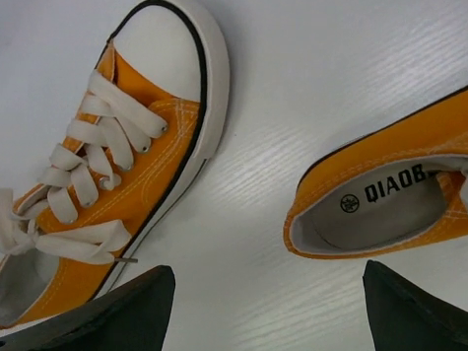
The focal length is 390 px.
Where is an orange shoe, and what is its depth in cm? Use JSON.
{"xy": [145, 130], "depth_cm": 22.2}
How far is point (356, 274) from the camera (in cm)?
26.1
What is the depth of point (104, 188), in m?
0.237
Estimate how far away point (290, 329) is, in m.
0.284
